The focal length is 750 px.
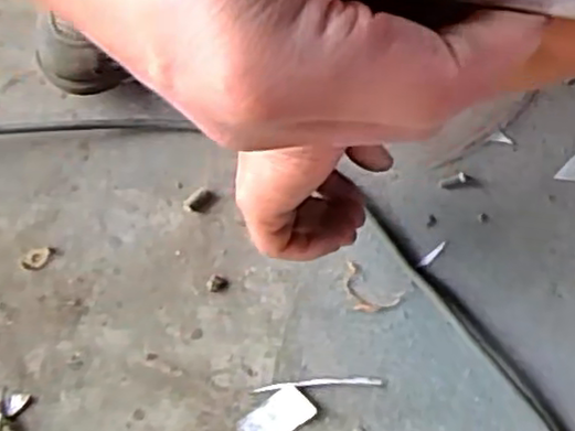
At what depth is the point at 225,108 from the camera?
0.15 metres

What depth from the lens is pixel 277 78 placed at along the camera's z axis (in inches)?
5.82

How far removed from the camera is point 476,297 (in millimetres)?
498

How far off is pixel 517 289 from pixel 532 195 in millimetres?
67

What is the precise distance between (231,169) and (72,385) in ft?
0.56

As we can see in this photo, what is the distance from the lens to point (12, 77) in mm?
565

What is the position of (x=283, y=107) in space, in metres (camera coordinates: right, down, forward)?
(-0.001, -0.022, 0.152)

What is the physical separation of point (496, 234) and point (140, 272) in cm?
24.1

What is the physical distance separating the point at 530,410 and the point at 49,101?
39.3cm

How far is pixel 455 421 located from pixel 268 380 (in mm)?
124

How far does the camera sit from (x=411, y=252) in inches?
19.99

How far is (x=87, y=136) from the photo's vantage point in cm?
55.1

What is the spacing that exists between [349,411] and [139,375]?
0.14 m

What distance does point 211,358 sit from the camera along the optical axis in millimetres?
509

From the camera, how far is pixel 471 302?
0.50 meters

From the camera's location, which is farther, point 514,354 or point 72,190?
point 72,190

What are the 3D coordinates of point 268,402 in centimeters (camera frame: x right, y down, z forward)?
(-0.9, 11.8, 49.8)

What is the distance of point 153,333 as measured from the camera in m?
0.52

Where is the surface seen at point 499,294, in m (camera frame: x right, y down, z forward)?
(0.144, 0.054, 0.498)
